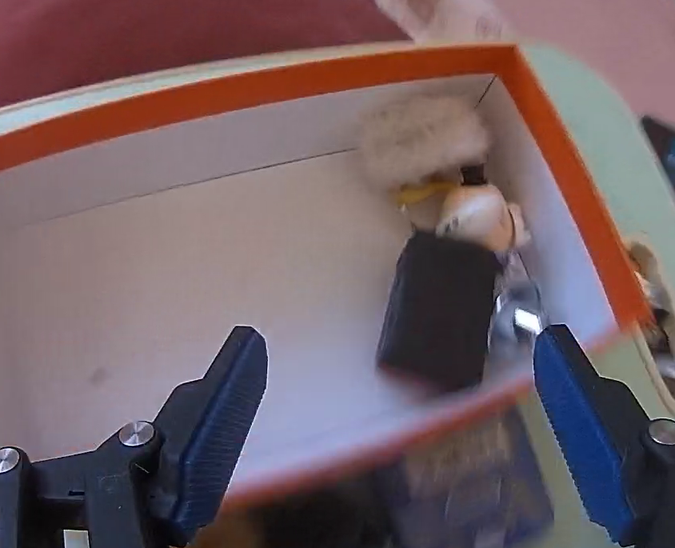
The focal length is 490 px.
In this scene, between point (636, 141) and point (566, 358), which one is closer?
point (566, 358)

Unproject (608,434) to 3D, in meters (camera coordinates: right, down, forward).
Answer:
(0.044, 0.029, 0.071)

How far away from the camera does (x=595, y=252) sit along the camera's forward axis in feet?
0.550

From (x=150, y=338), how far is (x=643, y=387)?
0.222 meters

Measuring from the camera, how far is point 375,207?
0.212 m

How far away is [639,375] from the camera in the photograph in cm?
20.6

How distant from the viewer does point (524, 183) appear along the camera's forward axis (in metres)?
0.195

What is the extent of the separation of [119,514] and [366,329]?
0.142m

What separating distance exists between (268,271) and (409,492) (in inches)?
3.97

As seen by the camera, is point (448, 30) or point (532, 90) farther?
point (448, 30)

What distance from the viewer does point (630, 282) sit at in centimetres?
15.5

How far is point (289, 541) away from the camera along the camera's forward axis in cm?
16.7

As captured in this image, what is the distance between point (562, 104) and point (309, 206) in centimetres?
16.3

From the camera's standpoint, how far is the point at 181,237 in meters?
0.197

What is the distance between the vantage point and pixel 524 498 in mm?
164

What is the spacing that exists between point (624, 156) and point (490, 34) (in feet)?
0.813

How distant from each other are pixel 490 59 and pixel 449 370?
127 mm

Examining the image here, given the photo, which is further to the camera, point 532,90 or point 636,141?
point 636,141

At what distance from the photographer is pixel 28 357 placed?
17.3 cm

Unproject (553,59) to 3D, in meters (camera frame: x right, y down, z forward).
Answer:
(0.134, -0.132, 0.266)

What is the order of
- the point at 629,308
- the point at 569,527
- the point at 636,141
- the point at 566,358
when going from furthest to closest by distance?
the point at 636,141 → the point at 569,527 → the point at 629,308 → the point at 566,358

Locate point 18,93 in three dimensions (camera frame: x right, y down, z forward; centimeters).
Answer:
(-17.6, -8.8, 21.4)

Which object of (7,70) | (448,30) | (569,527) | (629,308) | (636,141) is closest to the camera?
(629,308)
